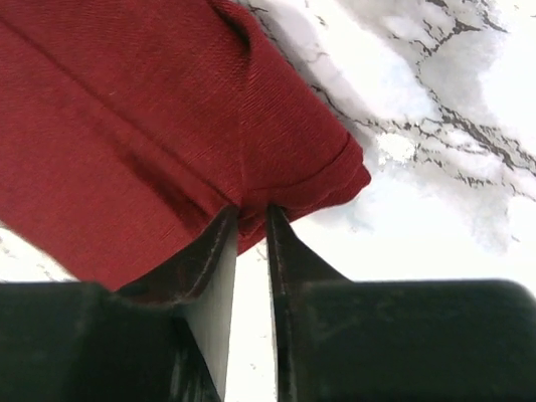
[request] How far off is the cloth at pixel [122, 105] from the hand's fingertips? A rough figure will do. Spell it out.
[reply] six centimetres
